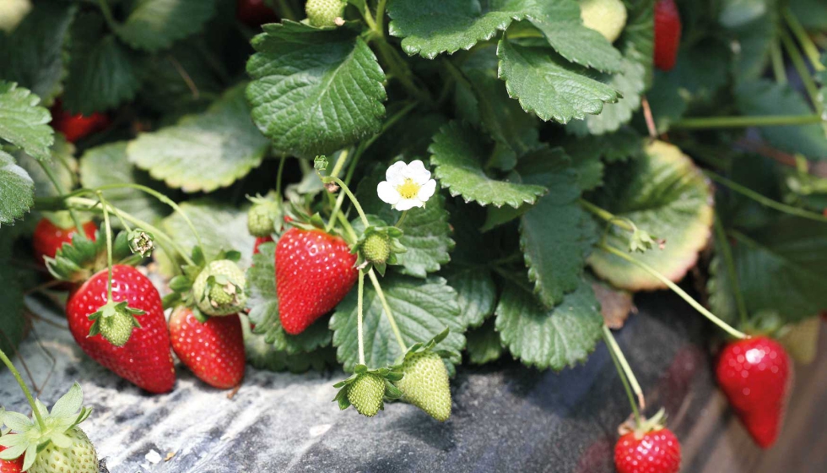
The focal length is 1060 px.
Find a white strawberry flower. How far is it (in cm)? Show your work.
Pixel: (407, 186)
Edges: (376, 193), (435, 181)
Apparent size = √((435 − 376)² + (193 − 181)²) = 60 px
True size ≈ 2.2 cm
Distance = focal length × true size / apparent size = 1060 × 2.2 / 60 = 38.9 cm
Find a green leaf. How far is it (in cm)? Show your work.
Pixel: (554, 228)
Edges: (551, 150), (558, 302)
Apparent size = √((558 − 551)² + (302 − 150)²) = 152 px
True size ≈ 6.2 cm
Distance = focal length × true size / apparent size = 1060 × 6.2 / 152 = 43.2 cm
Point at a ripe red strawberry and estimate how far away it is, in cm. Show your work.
Pixel: (143, 339)
Edges: (93, 276), (167, 391)
Apparent size = √((167 − 93)² + (391 − 276)²) = 137 px
True size ≈ 5.2 cm
Distance = focal length × true size / apparent size = 1060 × 5.2 / 137 = 40.2 cm
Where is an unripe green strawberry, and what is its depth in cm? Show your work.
Pixel: (426, 384)
Edges: (413, 354), (441, 421)
Apparent size = √((441 − 413)² + (421 − 354)²) = 73 px
True size ≈ 2.6 cm
Distance = focal length × true size / apparent size = 1060 × 2.6 / 73 = 37.8 cm
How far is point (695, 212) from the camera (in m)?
0.51
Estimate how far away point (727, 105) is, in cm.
60.6
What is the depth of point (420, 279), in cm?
41.7
